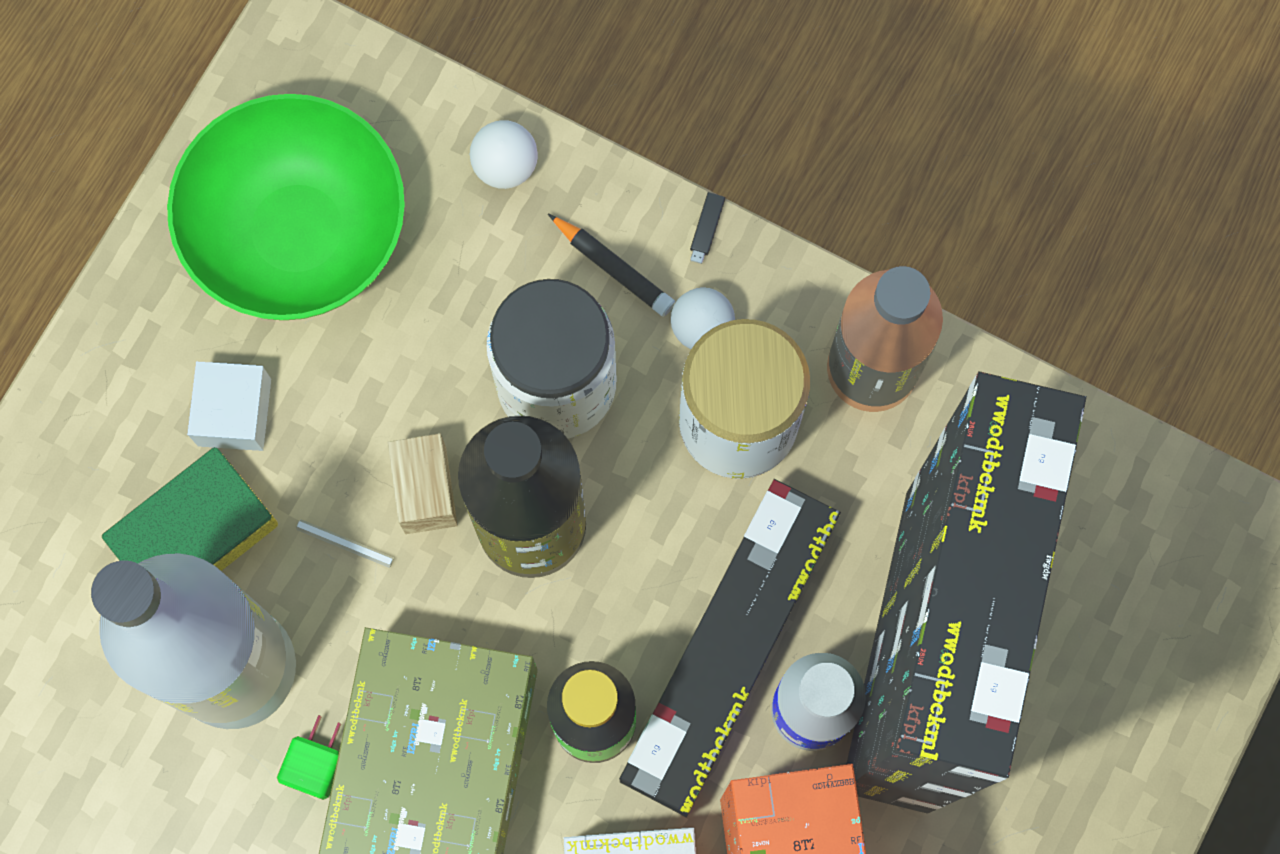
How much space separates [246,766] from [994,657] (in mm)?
507

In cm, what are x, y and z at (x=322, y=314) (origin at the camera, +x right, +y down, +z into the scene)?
(-20.0, -7.1, 141.1)

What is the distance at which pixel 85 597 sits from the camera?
53.95 inches

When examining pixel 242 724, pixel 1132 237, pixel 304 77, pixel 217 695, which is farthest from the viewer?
pixel 1132 237

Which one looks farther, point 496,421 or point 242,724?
point 242,724

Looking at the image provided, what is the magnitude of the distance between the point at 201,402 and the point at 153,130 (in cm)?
107.3

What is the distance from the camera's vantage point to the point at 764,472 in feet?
4.53

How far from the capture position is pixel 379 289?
55.69 inches

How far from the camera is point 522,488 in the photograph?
119.6 centimetres

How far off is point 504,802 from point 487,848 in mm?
27

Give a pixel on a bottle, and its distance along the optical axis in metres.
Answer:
(884, 339), 1.268 metres

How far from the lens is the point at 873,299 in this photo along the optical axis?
1.26 meters

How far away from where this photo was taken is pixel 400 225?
137.3 centimetres

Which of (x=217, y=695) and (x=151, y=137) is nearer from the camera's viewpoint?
(x=217, y=695)

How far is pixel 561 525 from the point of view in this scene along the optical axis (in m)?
1.25

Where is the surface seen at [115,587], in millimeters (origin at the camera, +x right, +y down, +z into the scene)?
(-251, 77, 1068)

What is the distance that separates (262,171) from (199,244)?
6.6 centimetres

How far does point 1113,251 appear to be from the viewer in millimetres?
2335
